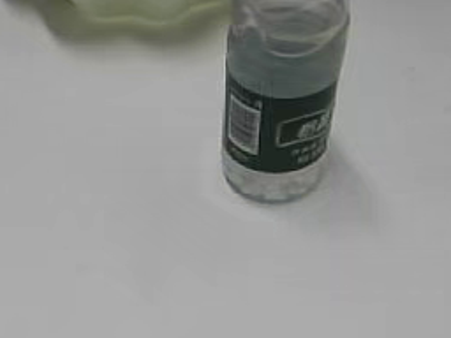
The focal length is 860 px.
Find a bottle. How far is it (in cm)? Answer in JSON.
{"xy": [289, 27], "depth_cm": 39.7}
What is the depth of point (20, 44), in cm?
56.8
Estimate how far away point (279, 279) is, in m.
0.444
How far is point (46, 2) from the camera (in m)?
0.599
